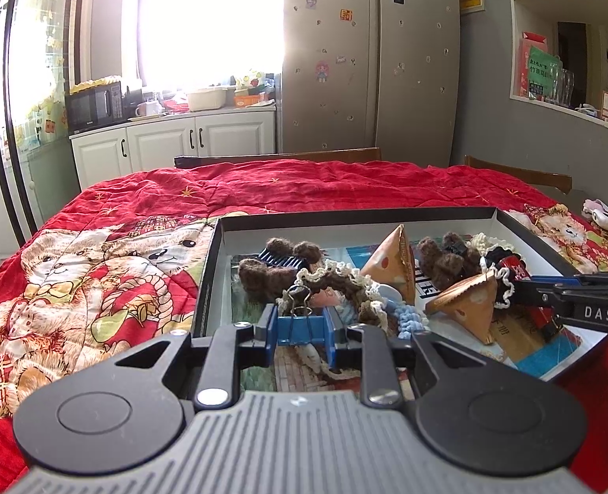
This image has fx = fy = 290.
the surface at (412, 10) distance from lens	988mm
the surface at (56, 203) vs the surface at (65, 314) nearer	the surface at (65, 314)
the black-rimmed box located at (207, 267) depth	195mm
